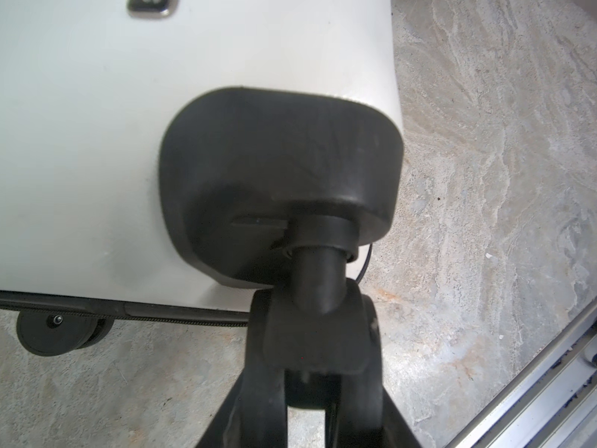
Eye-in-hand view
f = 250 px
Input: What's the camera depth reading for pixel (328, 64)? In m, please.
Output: approx. 0.073 metres
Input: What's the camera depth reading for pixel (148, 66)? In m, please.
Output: approx. 0.074 metres
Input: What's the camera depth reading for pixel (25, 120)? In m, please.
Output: approx. 0.076 metres
